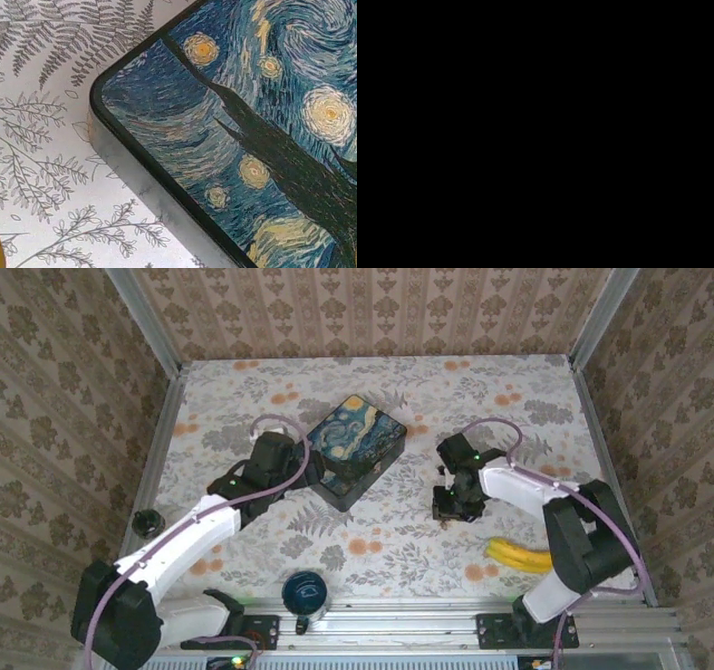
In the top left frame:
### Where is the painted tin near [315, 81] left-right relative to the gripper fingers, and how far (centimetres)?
right by 7 cm

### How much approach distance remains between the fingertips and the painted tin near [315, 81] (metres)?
0.11 m

